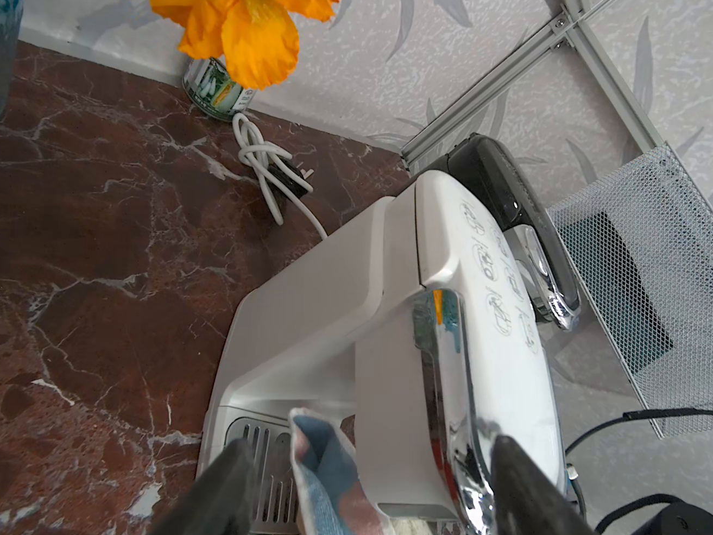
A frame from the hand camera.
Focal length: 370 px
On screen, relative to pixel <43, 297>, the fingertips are lower.
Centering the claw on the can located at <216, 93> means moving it 18 cm to the left and 5 cm up.
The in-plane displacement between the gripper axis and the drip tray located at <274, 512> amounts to 7 cm to the left and 21 cm down.
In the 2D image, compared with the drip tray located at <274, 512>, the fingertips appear higher.
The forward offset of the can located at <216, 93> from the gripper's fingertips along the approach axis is 38 cm.
